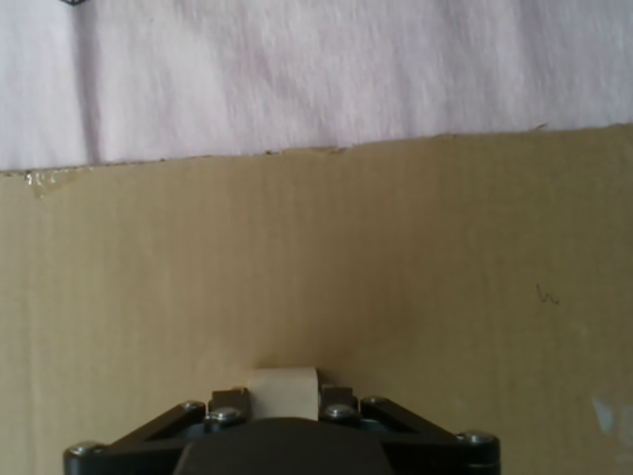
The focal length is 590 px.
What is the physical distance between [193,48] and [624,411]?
276 mm

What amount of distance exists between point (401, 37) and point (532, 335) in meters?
0.162

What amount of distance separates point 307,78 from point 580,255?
6.32 inches

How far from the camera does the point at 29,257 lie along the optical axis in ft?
0.939

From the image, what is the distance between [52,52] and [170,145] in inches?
3.06

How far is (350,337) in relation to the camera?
0.289 m

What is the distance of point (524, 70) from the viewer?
0.308 metres

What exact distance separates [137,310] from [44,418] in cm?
6.6

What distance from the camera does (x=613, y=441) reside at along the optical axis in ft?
0.952

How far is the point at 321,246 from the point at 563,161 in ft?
0.418

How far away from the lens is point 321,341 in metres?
0.288

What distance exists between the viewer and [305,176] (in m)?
0.296

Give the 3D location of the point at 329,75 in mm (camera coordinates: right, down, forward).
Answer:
(6, -83, 304)

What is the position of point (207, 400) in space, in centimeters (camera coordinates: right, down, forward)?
(-5.2, 7.8, 28.3)

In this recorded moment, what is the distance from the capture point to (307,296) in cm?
29.0

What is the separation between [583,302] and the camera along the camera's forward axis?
0.968 feet

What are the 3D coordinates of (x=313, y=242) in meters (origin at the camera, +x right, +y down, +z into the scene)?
(-0.002, 0.002, 0.292)

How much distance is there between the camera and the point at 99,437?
0.919ft
